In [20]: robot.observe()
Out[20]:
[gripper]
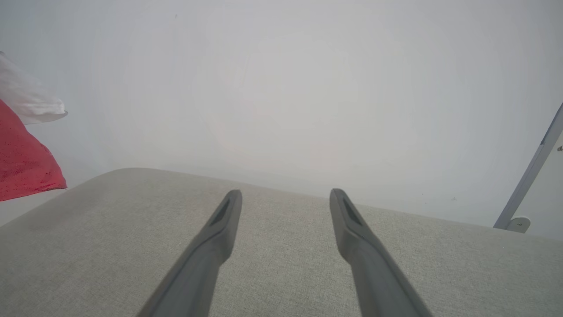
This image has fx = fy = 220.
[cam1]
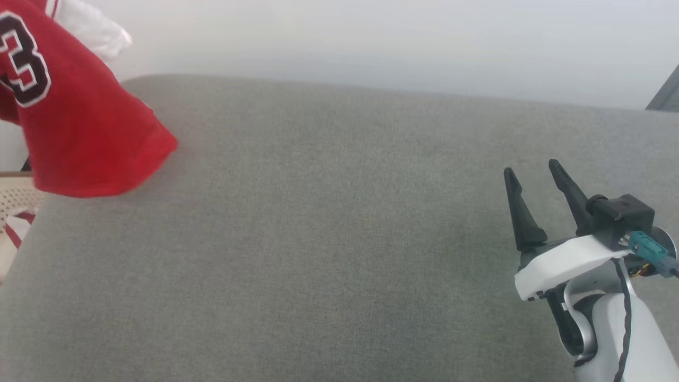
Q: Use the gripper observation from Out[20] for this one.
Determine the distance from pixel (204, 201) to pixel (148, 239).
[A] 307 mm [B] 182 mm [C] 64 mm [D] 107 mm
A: D
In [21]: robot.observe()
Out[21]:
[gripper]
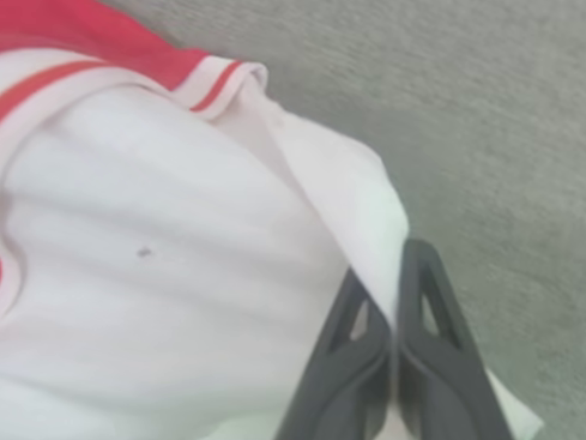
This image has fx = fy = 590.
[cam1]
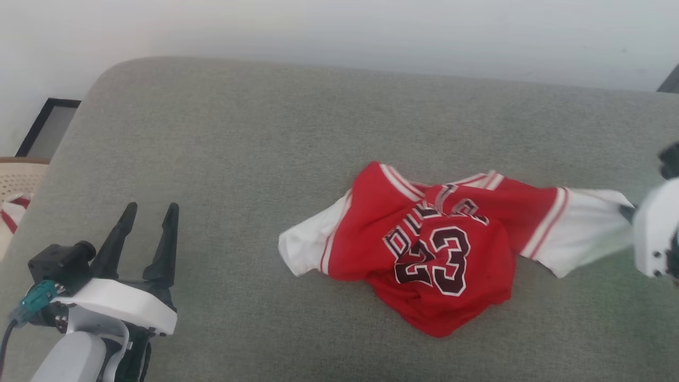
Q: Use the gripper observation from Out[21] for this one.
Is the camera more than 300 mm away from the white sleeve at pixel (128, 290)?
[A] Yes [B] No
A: B
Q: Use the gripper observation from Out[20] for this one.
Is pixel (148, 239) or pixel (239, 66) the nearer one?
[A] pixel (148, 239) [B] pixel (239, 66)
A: A
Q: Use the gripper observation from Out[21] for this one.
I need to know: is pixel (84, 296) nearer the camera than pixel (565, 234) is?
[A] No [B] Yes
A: B
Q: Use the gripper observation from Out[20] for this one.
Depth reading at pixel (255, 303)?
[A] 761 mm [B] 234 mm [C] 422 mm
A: B
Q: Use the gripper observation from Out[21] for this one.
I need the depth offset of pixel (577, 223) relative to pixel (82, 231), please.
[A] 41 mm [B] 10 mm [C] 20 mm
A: A
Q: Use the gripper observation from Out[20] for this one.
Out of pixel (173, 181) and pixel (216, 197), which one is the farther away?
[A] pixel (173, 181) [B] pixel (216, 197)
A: A
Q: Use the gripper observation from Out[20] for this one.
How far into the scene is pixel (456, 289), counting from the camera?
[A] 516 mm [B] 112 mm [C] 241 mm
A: C
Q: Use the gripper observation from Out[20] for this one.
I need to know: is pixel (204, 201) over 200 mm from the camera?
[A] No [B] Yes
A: B
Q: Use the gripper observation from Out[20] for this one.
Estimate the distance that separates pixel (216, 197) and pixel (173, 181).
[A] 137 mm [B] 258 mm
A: A
